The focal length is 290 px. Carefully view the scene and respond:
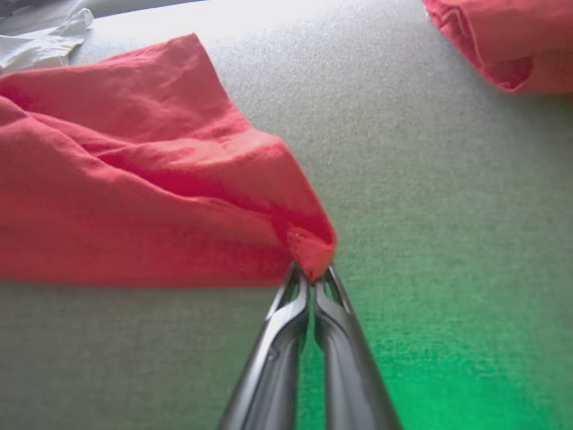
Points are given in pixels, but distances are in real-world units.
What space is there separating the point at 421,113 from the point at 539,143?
62mm

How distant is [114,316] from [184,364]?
0.107 feet

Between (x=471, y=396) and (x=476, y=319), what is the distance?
0.027 m

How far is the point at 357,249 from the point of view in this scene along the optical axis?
117mm

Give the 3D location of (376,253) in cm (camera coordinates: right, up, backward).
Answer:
(3.6, -1.6, -11.6)

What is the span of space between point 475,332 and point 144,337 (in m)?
0.118

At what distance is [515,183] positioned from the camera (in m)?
0.131

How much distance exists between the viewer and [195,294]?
0.356 ft

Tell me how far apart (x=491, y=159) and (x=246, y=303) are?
134mm

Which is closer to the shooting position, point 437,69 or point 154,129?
point 154,129

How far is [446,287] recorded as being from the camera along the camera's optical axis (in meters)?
0.107

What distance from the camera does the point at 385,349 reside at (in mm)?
96

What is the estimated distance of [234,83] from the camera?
0.189 meters

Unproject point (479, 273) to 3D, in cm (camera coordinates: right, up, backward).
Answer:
(7.6, -2.3, -10.9)

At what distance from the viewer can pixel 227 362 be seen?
0.324 ft

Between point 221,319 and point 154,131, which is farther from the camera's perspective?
point 154,131

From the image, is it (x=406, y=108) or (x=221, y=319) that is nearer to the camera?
(x=221, y=319)

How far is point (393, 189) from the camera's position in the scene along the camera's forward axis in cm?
13.3

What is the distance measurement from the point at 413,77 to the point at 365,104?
0.043 metres

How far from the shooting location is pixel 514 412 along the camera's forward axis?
8.1cm

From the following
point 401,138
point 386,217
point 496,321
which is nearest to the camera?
point 496,321

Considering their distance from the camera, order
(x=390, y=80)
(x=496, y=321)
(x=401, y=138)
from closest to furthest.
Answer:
(x=496, y=321) < (x=401, y=138) < (x=390, y=80)

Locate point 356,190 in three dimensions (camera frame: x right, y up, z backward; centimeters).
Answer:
(3.2, 1.1, -13.3)
